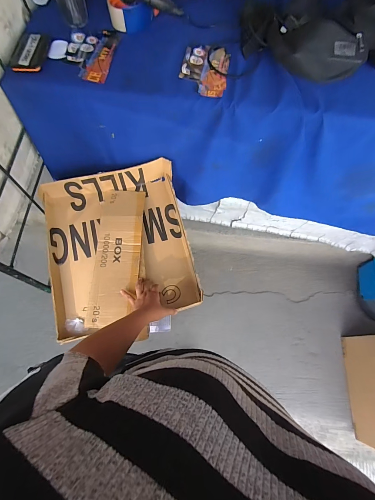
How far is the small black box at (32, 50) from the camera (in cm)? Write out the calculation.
Edge pixels: (12, 52), (48, 52)
Physical span: about 8.5 cm
Apparent span = 48 - 12 = 36 px
Focal length: about 260 px
Distance = focal length * physical span / apparent span = 260 * 8.5 / 36 = 61.4 cm
